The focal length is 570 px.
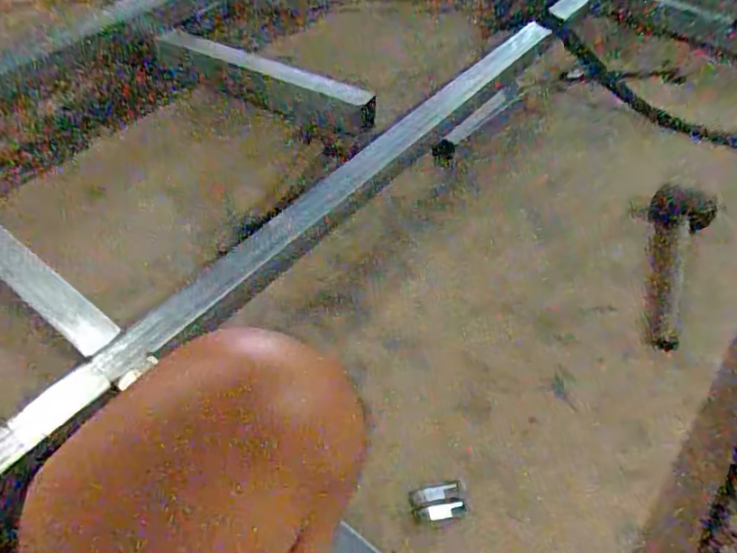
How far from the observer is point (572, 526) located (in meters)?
0.687

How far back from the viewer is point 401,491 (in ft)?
2.274

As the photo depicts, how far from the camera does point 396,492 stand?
2.272ft

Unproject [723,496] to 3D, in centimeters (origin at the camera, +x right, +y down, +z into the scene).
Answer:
(47.0, 29.2, 75.2)

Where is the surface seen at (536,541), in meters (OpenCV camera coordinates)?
(0.200, 0.315, 0.674)

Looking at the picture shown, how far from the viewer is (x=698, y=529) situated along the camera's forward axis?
2.377ft

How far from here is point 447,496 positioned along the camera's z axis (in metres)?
0.695

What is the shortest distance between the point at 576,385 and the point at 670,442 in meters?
0.143

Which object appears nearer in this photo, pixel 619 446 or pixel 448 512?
pixel 448 512

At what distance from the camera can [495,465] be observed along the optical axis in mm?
714

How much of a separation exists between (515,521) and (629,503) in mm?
160

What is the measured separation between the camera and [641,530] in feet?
2.314

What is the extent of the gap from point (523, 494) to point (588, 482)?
9.8cm

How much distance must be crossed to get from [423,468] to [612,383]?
1.097ft

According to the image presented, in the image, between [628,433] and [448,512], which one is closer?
[448,512]

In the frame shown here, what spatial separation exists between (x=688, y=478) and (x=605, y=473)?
11.5 centimetres

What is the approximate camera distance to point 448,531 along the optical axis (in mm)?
674

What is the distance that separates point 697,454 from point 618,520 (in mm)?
169

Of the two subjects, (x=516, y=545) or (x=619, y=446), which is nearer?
(x=516, y=545)

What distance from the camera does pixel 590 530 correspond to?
0.689m

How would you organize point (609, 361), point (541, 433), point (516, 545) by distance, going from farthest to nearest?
point (609, 361) → point (541, 433) → point (516, 545)

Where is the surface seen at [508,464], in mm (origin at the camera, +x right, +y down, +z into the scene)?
(177, 237, 715)

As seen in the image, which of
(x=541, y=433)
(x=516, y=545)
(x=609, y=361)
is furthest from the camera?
(x=609, y=361)
